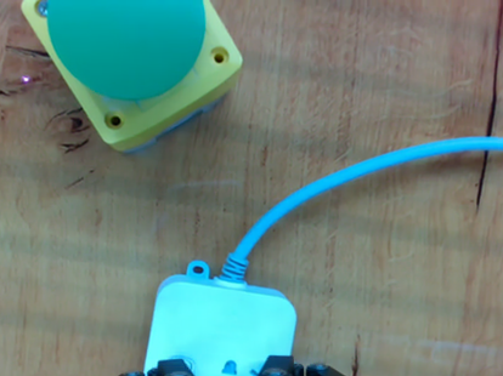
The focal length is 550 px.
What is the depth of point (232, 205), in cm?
30.5
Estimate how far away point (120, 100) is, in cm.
23.1
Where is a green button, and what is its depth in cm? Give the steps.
Position in the image: (126, 41)
Endpoints: (55, 50), (199, 50)
Apparent size = 199 − 55 = 144 px
Real size ≈ 5.4 cm
Depth = focal length × real size ÷ apparent size = 550 × 5.4 ÷ 144 = 20.6 cm
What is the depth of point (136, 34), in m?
0.21
